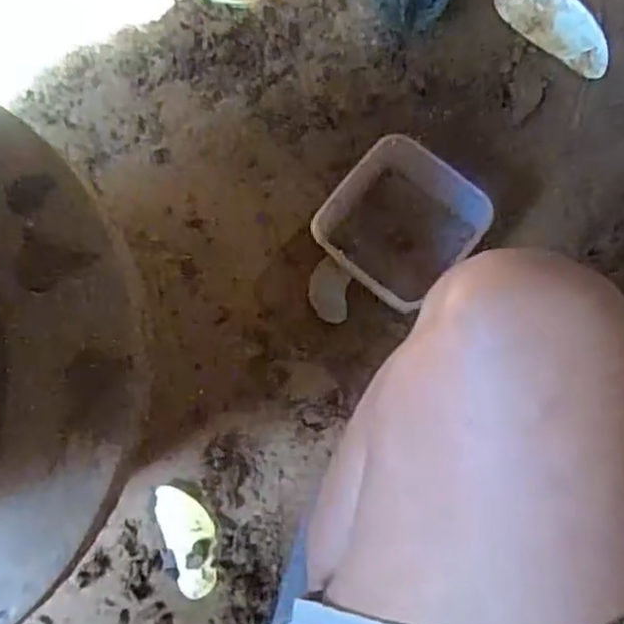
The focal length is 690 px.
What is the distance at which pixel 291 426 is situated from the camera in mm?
700

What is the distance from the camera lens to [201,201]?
726 mm

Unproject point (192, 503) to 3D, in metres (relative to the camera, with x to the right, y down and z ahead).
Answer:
(-0.117, 0.188, 0.689)

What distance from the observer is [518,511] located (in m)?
0.320

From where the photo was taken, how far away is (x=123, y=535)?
0.686 m

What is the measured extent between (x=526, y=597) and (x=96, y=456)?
26.2 cm

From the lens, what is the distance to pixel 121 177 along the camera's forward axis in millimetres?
720

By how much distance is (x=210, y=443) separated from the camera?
2.289ft

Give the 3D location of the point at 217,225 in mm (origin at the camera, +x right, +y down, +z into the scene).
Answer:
(-98, -90, 722)

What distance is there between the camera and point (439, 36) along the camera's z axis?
726mm

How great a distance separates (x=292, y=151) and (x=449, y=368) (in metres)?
0.450

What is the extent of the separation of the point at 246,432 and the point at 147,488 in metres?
0.110

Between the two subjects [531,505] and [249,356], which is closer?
[531,505]

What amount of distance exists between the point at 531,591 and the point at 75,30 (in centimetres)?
69.2

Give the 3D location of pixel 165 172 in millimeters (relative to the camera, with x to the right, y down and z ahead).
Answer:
(-153, -146, 727)

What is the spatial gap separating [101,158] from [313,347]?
29.4 centimetres

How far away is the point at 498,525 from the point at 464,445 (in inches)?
1.55

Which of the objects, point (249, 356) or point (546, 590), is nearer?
point (546, 590)

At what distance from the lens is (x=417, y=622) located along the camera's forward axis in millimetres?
335

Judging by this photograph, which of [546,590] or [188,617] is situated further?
[188,617]

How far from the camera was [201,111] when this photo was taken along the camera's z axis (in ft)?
2.402
